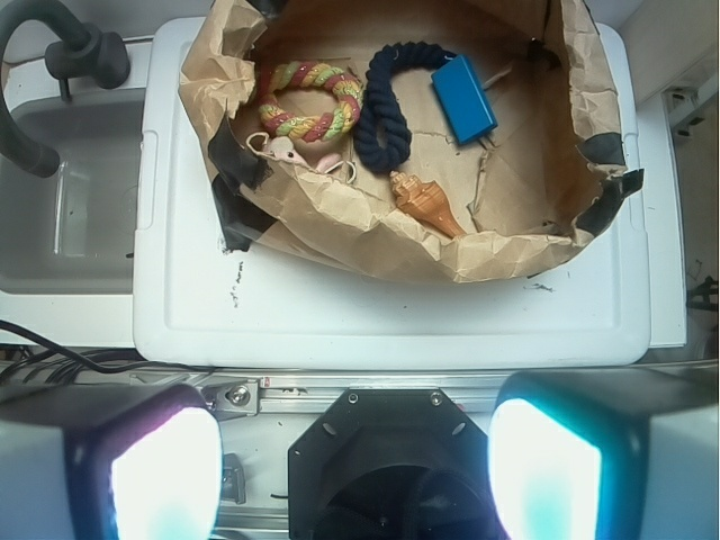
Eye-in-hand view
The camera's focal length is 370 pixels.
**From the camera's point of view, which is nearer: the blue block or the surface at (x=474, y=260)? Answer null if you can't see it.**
The surface at (x=474, y=260)

